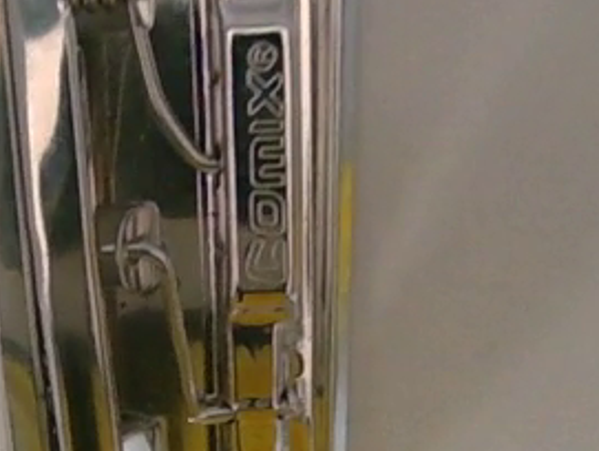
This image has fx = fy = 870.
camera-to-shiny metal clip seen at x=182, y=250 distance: 8 cm.
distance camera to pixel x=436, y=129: 9 cm.
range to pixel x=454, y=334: 10 cm.
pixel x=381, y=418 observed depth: 10 cm.
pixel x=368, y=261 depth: 9 cm.
